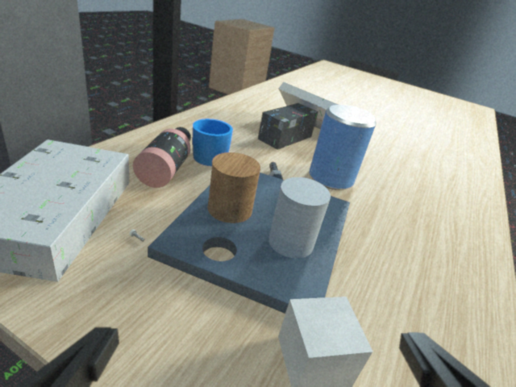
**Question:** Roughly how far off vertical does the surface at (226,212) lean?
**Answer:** Approx. 0 degrees

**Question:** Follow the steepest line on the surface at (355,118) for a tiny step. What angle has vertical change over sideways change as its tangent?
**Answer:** Approx. 1 degree

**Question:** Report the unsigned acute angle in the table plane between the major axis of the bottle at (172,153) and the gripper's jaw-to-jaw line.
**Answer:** Approx. 82 degrees

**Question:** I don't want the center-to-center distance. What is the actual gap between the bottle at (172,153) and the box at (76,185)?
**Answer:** Approx. 5 mm

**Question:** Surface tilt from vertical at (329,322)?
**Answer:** Approx. 90 degrees

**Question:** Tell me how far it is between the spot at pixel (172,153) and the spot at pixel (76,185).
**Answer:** Approx. 128 mm

